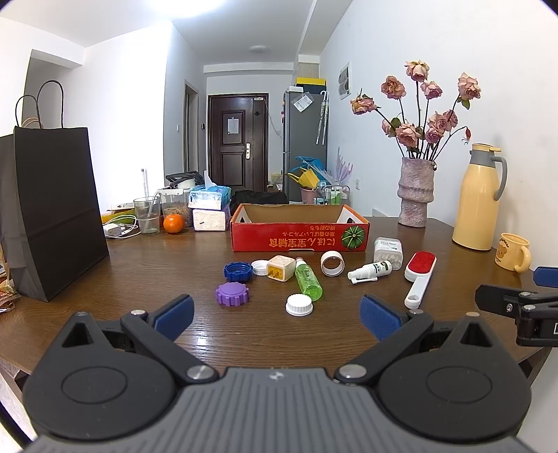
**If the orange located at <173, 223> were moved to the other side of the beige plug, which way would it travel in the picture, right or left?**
Right.

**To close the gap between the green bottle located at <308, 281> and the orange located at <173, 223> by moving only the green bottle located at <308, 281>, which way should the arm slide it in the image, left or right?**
Left.

